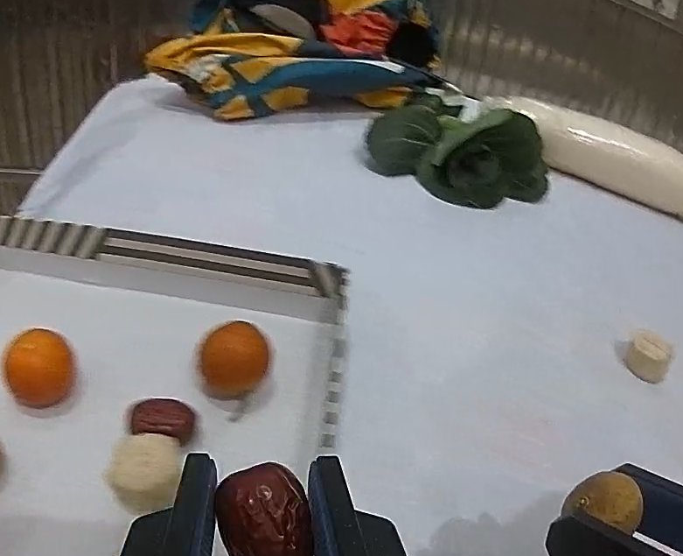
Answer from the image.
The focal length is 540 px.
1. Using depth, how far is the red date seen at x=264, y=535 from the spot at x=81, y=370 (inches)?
about 6.4 in
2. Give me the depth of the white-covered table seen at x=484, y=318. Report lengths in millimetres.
about 310 mm
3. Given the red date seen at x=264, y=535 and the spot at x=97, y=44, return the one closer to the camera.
the red date seen at x=264, y=535
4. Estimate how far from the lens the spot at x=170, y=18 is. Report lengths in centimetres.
about 63.7 cm
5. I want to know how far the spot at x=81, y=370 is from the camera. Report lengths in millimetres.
about 224 mm
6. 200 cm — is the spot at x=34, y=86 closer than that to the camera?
yes
